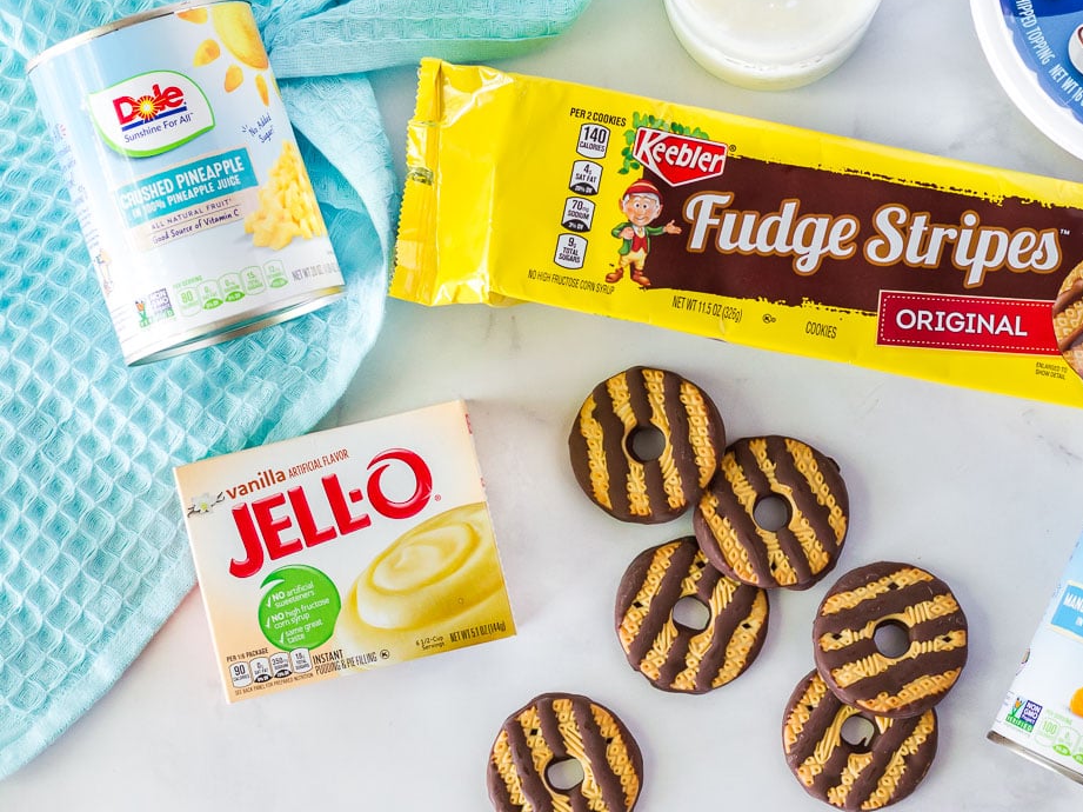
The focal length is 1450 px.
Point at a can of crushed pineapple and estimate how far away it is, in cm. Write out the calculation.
Position in the image: (185, 175)
Endpoints: (128, 18), (241, 334)
Size in the image = sqrt((241 - 128)^2 + (334 - 18)^2) = 336 px
Physical size ≈ 11.8 cm
Depth = focal length * physical size / size in the image = 1450 * 11.8 / 336 = 50.9 cm
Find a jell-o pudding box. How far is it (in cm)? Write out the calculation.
Position in the image: (346, 551)
Endpoints: (202, 587), (487, 514)
Size in the image = sqrt((487 - 202)^2 + (587 - 514)^2) = 294 px
Physical size ≈ 11.3 cm
Depth = focal length * physical size / size in the image = 1450 * 11.3 / 294 = 55.7 cm
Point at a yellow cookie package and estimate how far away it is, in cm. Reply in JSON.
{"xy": [842, 251], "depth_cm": 55.0}
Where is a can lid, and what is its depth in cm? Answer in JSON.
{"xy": [128, 24], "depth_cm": 50.2}
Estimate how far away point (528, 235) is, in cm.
54.9
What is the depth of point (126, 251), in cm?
51.0
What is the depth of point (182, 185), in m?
0.507
